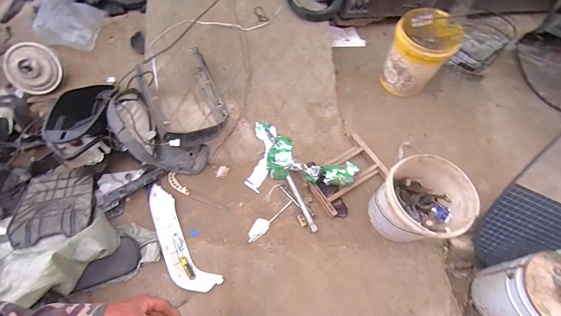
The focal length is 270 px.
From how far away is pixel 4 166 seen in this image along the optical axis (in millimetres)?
1126

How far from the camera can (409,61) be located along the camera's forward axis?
1.356m

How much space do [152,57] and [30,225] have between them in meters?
0.920

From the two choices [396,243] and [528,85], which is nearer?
[396,243]

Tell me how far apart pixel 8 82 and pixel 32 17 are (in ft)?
1.608

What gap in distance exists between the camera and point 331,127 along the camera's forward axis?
147.4 centimetres

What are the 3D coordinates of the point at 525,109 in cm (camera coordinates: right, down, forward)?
(140.0, -27.9, 153.8)

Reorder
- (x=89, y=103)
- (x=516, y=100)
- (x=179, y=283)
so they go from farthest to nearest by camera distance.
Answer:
(x=516, y=100)
(x=89, y=103)
(x=179, y=283)

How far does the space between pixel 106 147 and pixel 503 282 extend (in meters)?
1.836

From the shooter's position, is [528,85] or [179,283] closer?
[179,283]

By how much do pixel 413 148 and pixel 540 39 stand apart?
106.0 cm

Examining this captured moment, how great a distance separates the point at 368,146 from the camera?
146.6cm

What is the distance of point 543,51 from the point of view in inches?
62.87

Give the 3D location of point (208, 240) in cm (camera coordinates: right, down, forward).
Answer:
(-33.0, 37.5, 123.2)

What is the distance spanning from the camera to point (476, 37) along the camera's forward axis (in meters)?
1.562

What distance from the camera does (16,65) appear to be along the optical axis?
1.297 m

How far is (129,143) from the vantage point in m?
1.000

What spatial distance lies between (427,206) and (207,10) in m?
1.502

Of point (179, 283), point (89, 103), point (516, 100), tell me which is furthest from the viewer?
point (516, 100)

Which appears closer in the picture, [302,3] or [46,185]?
[46,185]

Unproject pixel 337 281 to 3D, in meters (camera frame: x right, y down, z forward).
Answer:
(0.253, 0.549, 1.201)

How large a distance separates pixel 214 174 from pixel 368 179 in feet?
2.544

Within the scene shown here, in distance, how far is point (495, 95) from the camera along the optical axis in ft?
5.309
